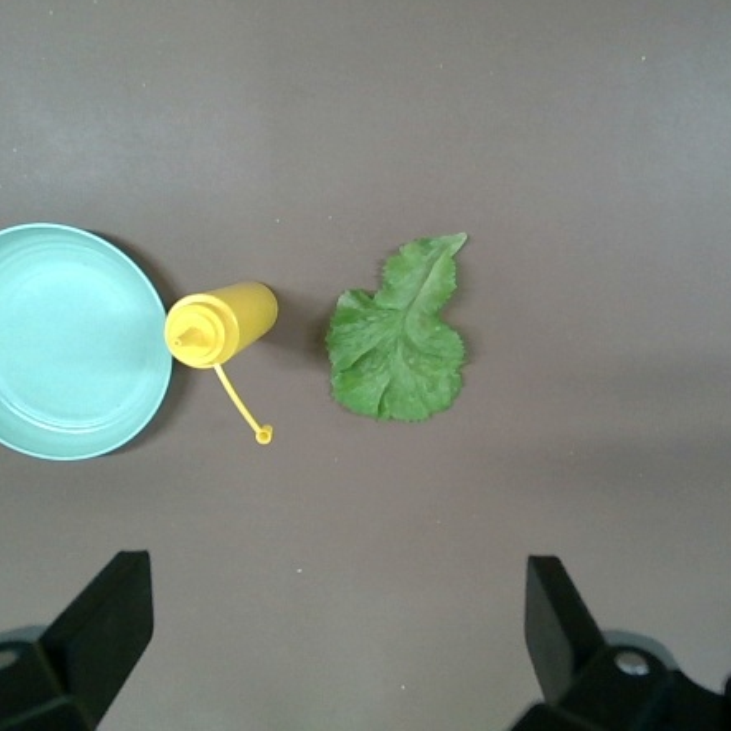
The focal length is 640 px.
horizontal and vertical end effector correction for the leaf (centimeters): 2.4 right / 1.7 up
jaw tips to the leaf forward along the tool axis (centimeters): 37.2
